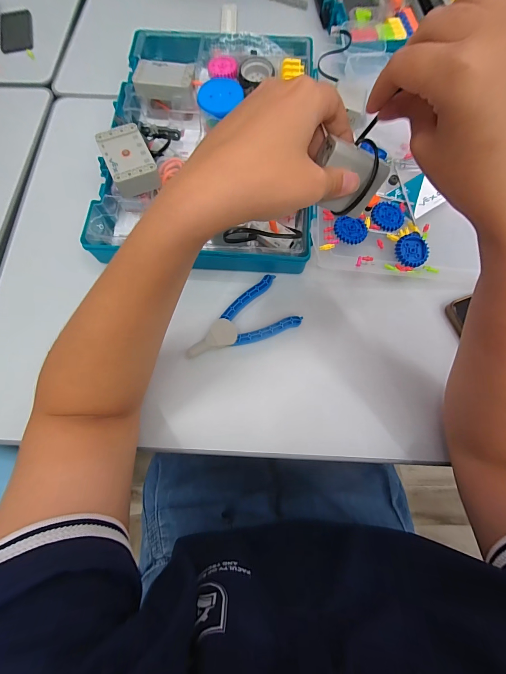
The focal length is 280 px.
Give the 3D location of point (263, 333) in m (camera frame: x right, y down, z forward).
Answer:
(0.012, -0.004, 0.319)

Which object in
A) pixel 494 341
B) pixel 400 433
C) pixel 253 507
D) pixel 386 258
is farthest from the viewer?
pixel 253 507

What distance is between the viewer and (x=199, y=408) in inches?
12.53

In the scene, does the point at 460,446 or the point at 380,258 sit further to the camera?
the point at 380,258

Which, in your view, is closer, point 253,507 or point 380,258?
point 380,258

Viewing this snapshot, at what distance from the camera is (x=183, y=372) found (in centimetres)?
32.3

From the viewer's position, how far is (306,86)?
0.15m

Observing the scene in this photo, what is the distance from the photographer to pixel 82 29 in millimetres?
454

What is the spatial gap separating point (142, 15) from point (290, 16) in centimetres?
25.7

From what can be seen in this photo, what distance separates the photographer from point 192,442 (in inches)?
12.03

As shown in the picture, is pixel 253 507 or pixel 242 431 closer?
pixel 242 431

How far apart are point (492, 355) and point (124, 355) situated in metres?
0.28

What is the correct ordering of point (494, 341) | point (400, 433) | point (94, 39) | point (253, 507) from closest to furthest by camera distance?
point (494, 341)
point (400, 433)
point (253, 507)
point (94, 39)

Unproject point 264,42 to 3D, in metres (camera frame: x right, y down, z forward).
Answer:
(0.016, -0.408, 0.392)

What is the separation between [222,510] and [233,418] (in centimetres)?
15.6

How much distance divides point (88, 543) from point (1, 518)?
0.224 feet

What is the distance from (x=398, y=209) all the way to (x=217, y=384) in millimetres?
308

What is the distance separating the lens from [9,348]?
0.37m

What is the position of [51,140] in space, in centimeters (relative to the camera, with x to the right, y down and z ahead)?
(-29.0, -28.3, 40.8)

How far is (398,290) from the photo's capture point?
347mm

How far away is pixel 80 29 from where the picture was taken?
0.45m

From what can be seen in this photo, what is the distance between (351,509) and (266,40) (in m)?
0.66

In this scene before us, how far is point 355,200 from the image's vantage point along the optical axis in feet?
0.73
